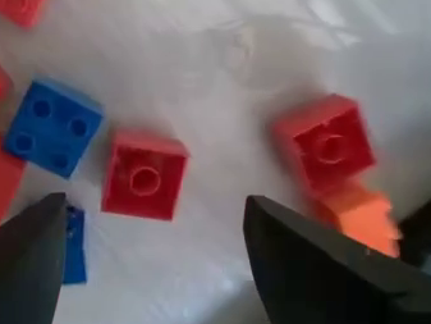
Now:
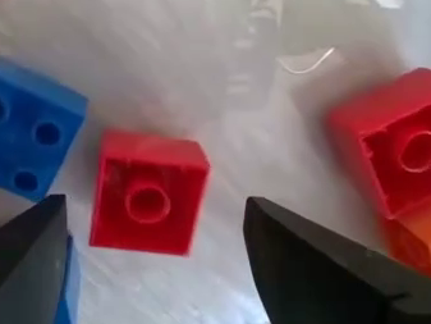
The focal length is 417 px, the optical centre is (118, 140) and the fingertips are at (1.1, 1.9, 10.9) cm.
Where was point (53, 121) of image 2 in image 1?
[82, 118]
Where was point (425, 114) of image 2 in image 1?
[333, 123]
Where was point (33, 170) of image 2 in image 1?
[65, 153]
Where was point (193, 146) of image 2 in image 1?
[177, 141]
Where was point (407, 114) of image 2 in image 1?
[322, 122]
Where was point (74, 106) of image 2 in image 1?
[97, 109]
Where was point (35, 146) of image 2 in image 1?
[68, 136]
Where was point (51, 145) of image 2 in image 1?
[79, 136]
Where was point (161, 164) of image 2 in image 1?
[155, 152]
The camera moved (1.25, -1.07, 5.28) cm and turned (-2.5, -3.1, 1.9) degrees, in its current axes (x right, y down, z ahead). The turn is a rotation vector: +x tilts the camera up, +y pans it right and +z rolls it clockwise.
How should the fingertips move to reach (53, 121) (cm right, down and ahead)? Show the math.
Match in image 1: (82, 118)
Lens distortion: small
Without the rotation = (82, 118) rotated by (2.5, 3.1, -1.9) degrees = (104, 101)
Parallax in x = 104 − 53 = 51 px
Pixels from centre = 104 − 118 = -14 px
Depth = (focal length × move right − pixels from centre × move ahead) / parallax = (417 × 1.25 − (-14) × 5.28) / 51 = (521.25 − (-73.92)) / 51 = 595.17 / 51 = 11.7 cm
Right of the camera = (x − centre x) × depth / focal length = (53 − 118) × 11.7 / 417 = -1.8 cm
Down from the camera = (y − centre y) × depth / focal length = (121 − 140) × 11.7 / 417 = -0.5 cm
Offset = (right, down, depth) − fingertips = (-1.8, -0.5, 11.7) − (1.1, 1.9, 10.9) = (-2.9, -2.4, 0.8) cm
Between the fingers? no
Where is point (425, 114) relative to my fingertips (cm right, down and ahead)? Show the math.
Match in image 1: (333, 123)
Lens distortion: small
Without the rotation = (333, 123) rotated by (2.5, 3.1, -1.9) degrees = (362, 96)
Parallax in x = 362 − 425 = -63 px
Pixels from centre = 362 − 118 = 244 px
Depth = (focal length × move right − pixels from centre × move ahead) / parallax = (417 × 1.25 − 244 × 5.28) / (-63) = (521.25 − 1288.32) / (-63) = -767.07 / (-63) = 12.2 cm
Right of the camera = (x − centre x) × depth / focal length = (425 − 118) × 12.2 / 417 = 9.0 cm
Down from the camera = (y − centre y) × depth / focal length = (114 − 140) × 12.2 / 417 = -0.8 cm
Offset = (right, down, depth) − fingertips = (9.0, -0.8, 12.2) − (1.1, 1.9, 10.9) = (7.9, -2.7, 1.3) cm
Between the fingers? no
